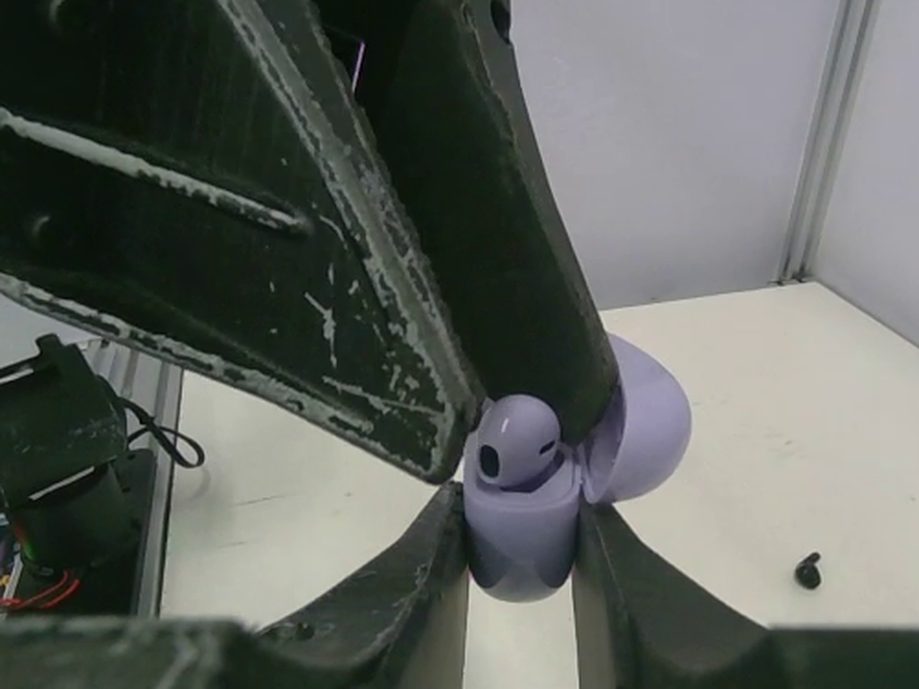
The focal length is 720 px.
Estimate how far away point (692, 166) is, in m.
0.806
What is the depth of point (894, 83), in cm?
72.7
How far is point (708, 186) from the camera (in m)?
0.827
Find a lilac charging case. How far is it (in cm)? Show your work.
Pixel: (521, 530)
Endpoints: (471, 557), (660, 365)
Size in pixels = √((660 - 471)² + (557 - 365)²) = 269 px
True size ≈ 4.7 cm
Distance = focal length × true size / size in pixels = 720 × 4.7 / 269 = 12.6 cm
